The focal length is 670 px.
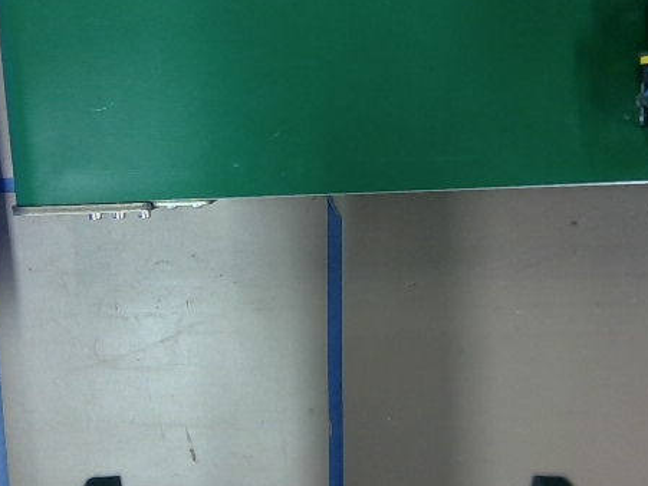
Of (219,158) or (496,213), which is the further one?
(496,213)

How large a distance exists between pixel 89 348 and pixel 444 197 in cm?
26.3

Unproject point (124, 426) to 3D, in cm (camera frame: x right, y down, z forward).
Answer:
(-14.1, 12.9, 46.1)

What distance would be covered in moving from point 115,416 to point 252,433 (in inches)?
3.81

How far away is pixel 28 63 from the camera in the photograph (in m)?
0.356

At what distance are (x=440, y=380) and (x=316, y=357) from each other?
3.44 inches

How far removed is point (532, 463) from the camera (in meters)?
0.480

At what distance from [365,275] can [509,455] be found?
166mm

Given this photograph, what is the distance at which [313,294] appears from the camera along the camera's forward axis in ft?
1.490

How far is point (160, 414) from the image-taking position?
0.461 meters

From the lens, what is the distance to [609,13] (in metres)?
0.370

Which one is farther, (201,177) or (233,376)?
(233,376)

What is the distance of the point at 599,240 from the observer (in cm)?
45.9

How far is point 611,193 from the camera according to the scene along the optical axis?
454mm

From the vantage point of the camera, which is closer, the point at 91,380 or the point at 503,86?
the point at 503,86

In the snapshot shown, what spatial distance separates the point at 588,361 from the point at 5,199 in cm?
41.2

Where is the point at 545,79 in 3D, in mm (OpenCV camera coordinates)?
(120, -89, 372)

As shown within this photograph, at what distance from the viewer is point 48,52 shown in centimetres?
35.6

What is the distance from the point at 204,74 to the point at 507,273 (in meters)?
0.241

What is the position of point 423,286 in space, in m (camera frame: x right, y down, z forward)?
(0.067, 0.030, 0.457)

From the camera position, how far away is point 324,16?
362 millimetres
